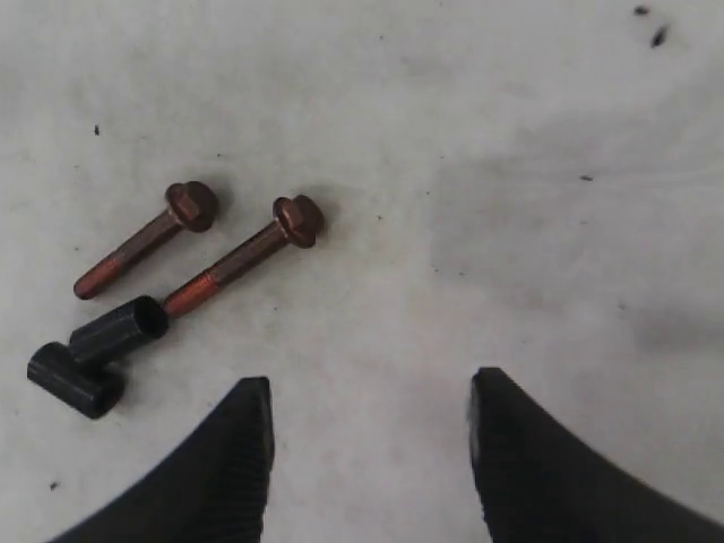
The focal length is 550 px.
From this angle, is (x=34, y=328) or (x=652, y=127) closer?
(x=652, y=127)

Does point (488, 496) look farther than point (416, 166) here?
No

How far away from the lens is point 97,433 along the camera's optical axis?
0.760 ft

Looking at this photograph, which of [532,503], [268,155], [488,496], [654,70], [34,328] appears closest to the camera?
[532,503]

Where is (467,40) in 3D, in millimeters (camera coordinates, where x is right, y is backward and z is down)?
(32, -179, -67)

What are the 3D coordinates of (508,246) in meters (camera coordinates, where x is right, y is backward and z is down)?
(0.045, -0.178, 0.000)

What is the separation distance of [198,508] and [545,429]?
54mm

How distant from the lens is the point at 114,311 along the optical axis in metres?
0.21

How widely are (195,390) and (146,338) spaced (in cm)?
2.8

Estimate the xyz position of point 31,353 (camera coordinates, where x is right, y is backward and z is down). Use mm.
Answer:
(-143, -239, 45)

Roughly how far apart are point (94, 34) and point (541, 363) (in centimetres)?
20.7

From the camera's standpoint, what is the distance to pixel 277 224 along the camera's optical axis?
0.625ft

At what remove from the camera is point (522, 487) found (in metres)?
0.09

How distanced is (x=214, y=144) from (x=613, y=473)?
17.3 cm

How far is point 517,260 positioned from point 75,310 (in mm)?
178

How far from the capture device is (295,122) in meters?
0.20

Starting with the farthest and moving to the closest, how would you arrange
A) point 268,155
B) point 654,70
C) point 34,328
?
point 34,328 → point 268,155 → point 654,70

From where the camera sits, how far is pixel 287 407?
0.20 metres

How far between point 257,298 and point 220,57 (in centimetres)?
9.0

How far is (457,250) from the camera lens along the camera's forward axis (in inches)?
7.20

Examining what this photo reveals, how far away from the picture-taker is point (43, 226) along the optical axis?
0.23 meters

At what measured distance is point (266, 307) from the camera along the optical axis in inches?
8.06
